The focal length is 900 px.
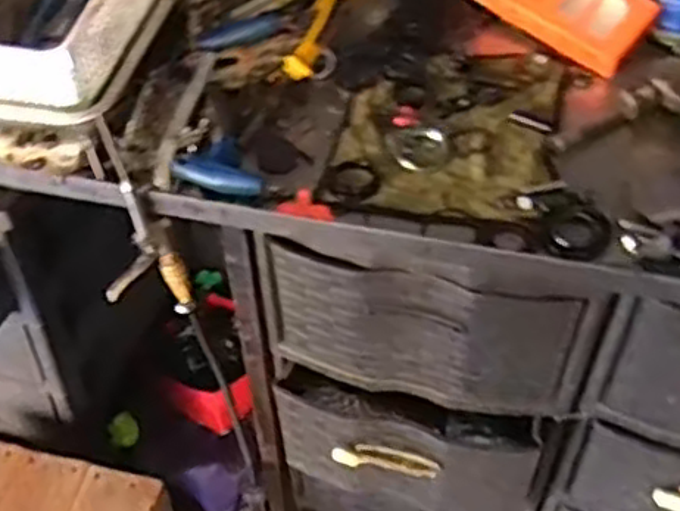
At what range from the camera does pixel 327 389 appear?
1.04 m

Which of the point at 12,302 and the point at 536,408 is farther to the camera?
the point at 12,302

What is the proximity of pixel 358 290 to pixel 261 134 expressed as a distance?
0.584 ft

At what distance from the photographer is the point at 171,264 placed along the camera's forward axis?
88.0 centimetres

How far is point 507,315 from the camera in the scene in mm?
853

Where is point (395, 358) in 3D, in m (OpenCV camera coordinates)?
(0.058, 0.109, 0.954)

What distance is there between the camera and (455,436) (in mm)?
1025

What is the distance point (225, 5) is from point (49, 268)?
0.39 metres

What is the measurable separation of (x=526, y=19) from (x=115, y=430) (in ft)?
2.87

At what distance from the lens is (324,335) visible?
96.4 cm

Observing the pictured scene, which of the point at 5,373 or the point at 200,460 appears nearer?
the point at 5,373

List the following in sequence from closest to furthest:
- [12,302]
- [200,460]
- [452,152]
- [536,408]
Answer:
1. [452,152]
2. [536,408]
3. [12,302]
4. [200,460]

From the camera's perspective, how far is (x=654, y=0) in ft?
3.09

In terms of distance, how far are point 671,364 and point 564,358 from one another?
0.10 meters

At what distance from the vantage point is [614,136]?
0.87 m

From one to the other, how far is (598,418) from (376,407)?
239 mm

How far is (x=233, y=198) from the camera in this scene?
83.1cm

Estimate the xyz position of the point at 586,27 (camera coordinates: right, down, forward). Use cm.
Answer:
(24.2, -22.4, 92.5)

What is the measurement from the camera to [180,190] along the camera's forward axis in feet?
2.78

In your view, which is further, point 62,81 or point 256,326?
point 256,326

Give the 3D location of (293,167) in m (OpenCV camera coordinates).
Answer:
(-0.044, -0.083, 0.860)

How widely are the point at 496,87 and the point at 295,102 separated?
0.20m

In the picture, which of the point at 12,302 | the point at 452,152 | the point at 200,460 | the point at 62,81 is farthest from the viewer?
the point at 200,460
